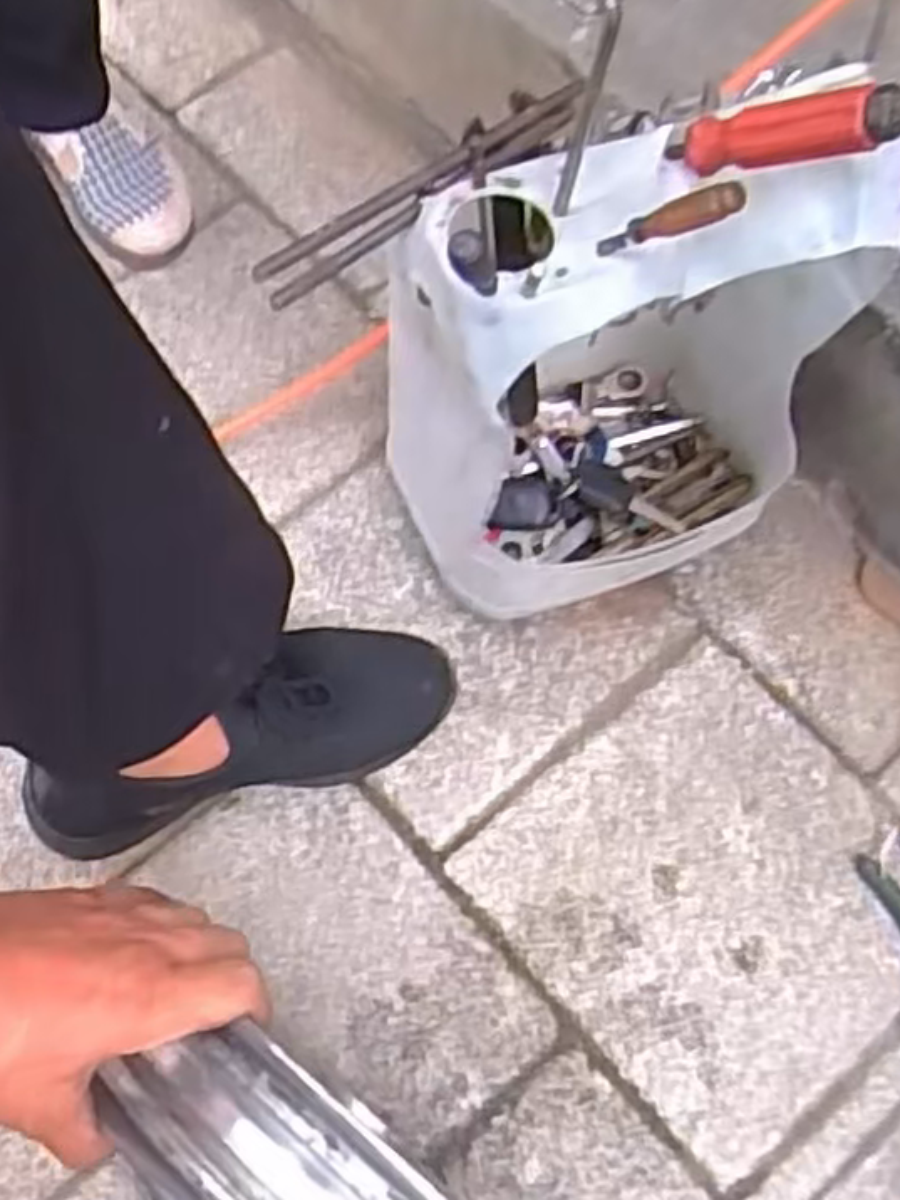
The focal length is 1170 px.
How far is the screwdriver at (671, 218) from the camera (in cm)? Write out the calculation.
Edge pixels: (596, 251), (746, 191)
True size across the line of sight ~ 6.9 cm
Apparent size = sqrt((746 - 596)**2 + (251 - 191)**2) = 162 px
Distance from the camera = focal length * true size / apparent size = 1170 * 6.9 / 162 = 49.8 cm
